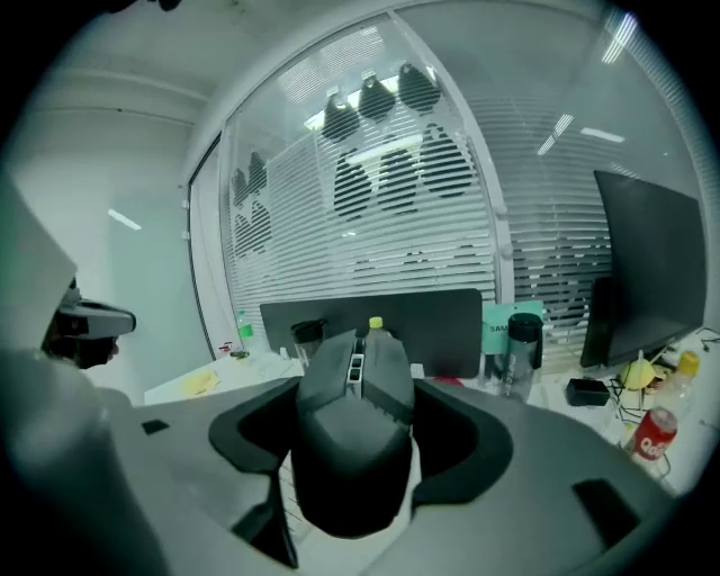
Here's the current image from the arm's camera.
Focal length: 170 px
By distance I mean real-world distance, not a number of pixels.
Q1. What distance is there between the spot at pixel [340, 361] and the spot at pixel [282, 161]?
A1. 86.7cm or so.

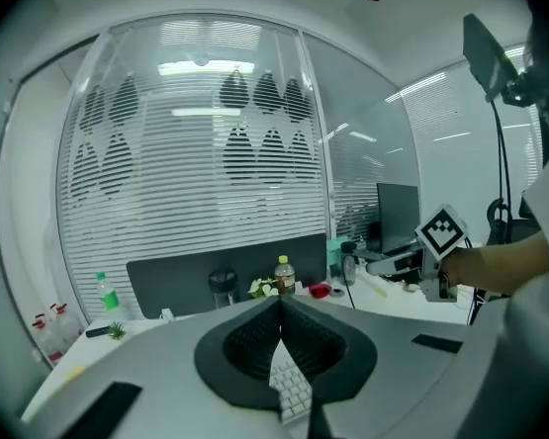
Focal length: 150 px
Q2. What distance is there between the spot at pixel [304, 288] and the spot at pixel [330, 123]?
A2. 84.8cm or so.

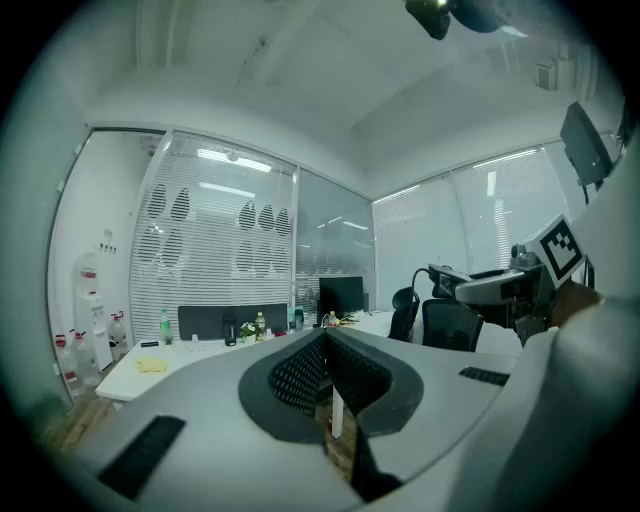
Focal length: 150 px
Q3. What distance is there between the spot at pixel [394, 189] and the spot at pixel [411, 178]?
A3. 26.4cm or so.

